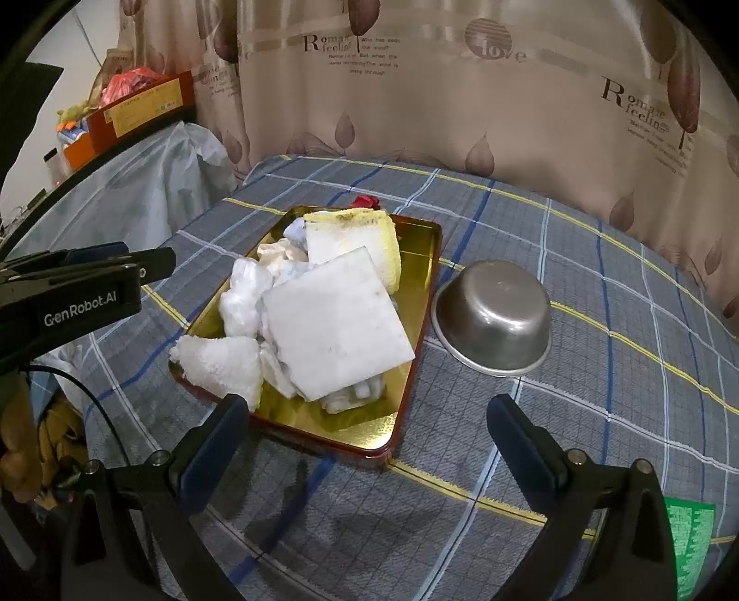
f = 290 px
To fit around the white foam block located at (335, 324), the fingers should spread 69mm.
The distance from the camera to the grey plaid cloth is 138mm.
